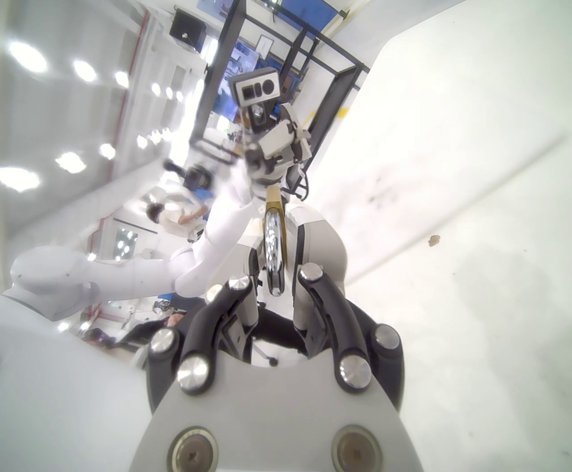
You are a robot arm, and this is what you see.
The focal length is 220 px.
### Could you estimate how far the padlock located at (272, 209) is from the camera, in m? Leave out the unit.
0.118

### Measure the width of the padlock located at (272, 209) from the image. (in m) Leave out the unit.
0.012

